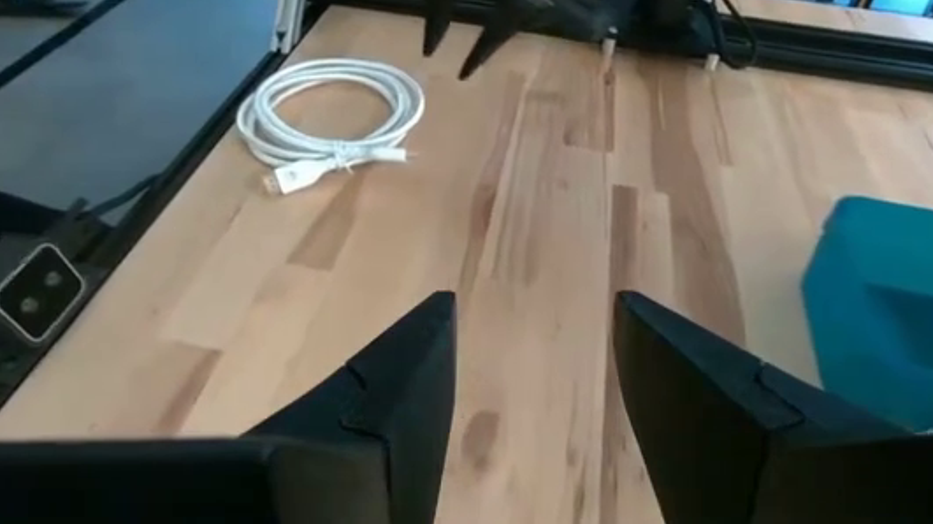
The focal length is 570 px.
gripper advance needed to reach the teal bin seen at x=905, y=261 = 250 millimetres
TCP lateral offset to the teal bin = right: 269 millimetres
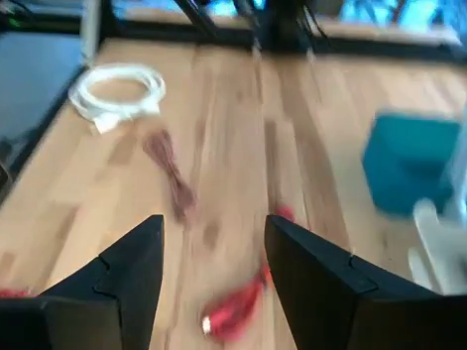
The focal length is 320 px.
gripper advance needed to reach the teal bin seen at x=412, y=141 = 320 millimetres
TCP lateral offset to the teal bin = right: 290 millimetres
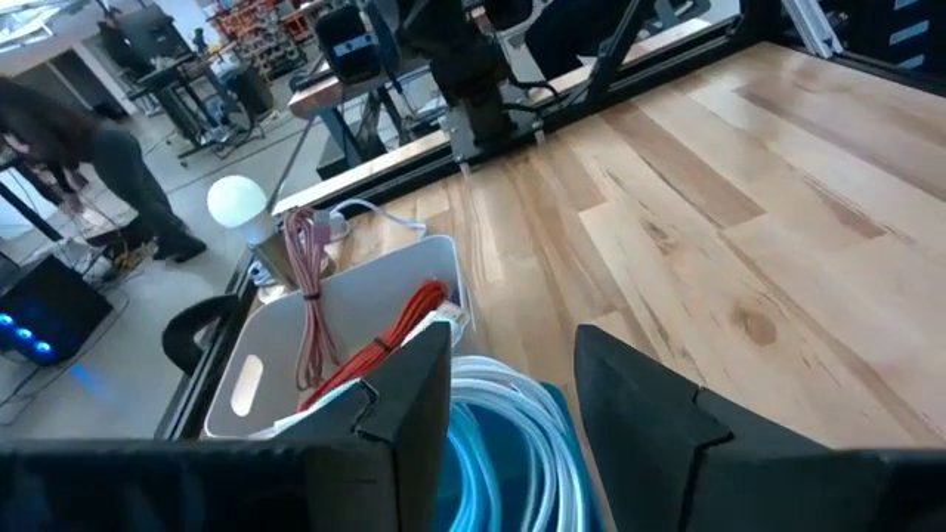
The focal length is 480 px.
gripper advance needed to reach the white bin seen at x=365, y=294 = 287 millimetres
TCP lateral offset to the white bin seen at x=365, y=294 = left: 107 millimetres
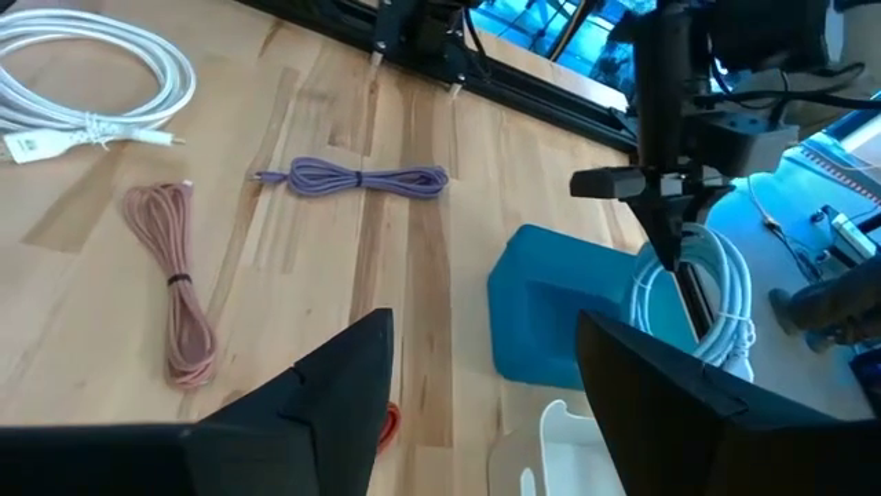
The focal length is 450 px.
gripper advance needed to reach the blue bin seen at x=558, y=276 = 322 millimetres
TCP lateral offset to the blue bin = right: 100 millimetres
